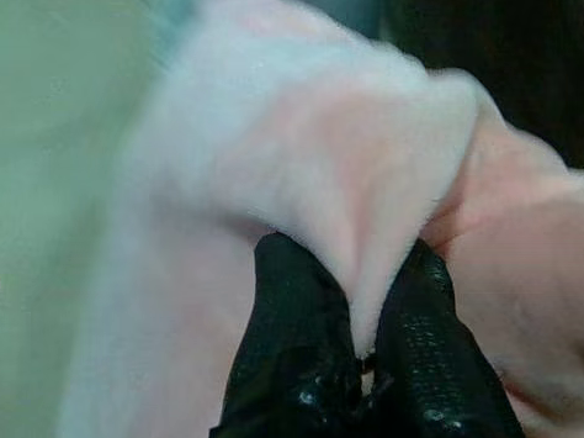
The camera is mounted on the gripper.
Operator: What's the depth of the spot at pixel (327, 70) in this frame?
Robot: 4 in
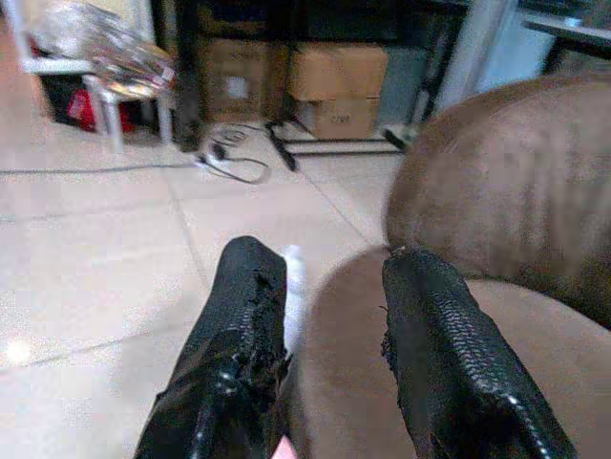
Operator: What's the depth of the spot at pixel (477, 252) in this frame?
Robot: 25 in
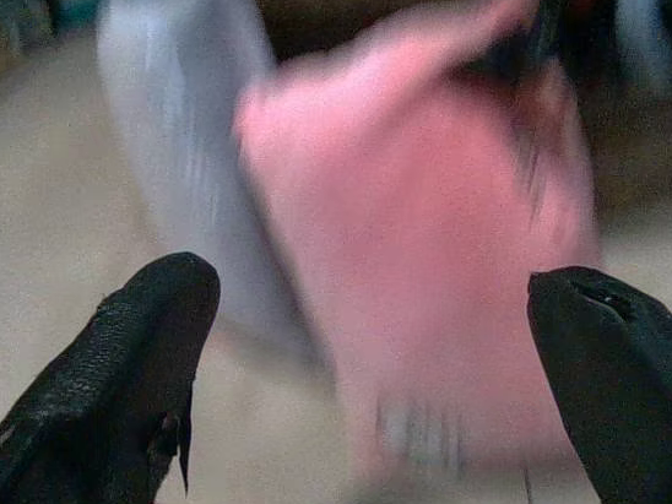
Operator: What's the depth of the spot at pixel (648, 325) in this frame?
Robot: 3 in
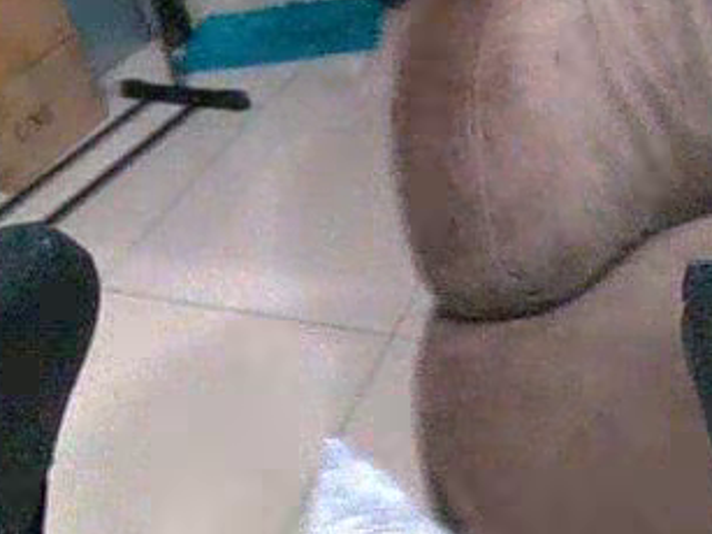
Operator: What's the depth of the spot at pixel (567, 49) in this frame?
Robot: 31 in
